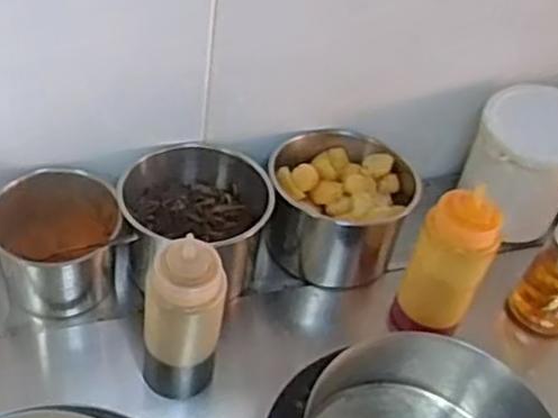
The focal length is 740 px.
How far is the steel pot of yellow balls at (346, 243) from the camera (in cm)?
84.8
